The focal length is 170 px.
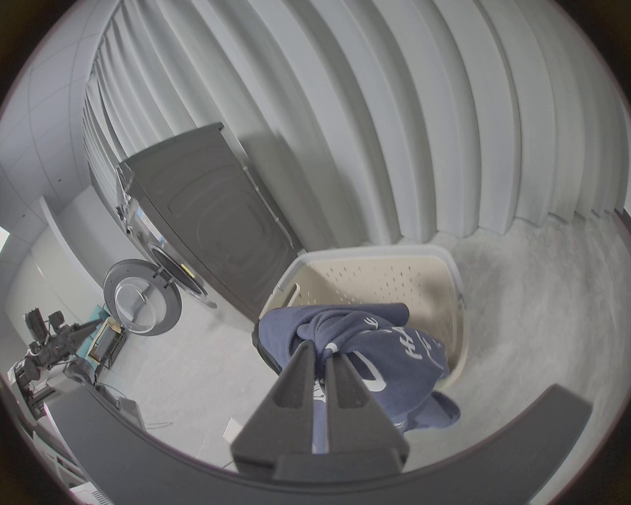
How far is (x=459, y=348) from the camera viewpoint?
166 millimetres

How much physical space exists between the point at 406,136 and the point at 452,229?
0.49 meters

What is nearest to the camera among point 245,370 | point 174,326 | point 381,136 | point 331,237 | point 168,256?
point 168,256

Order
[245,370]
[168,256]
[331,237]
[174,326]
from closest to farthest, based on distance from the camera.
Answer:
1. [168,256]
2. [245,370]
3. [331,237]
4. [174,326]

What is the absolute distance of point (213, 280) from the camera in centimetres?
47.9

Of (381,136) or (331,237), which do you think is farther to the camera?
(331,237)

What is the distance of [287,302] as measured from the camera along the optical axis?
0.44 meters

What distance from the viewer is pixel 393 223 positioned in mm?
794

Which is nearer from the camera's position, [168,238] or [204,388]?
[168,238]

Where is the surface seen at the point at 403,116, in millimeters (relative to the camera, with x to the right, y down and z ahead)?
(294, -456, 441)

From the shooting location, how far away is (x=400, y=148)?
529 millimetres

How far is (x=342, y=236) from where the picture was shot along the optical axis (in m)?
0.90

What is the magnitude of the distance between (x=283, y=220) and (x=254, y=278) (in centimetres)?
38.7

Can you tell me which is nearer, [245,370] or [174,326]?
[245,370]

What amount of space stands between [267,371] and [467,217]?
1097 millimetres

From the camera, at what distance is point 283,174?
794mm

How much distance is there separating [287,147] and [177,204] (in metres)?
0.49

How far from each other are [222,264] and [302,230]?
0.53m

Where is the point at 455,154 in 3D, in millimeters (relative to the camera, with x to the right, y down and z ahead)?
(512, -359, 463)

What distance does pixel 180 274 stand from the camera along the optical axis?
2.364 feet

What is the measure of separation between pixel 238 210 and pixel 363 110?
598 millimetres

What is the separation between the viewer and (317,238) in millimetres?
1014

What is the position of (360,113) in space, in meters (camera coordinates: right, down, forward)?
(0.161, -0.506, 0.509)
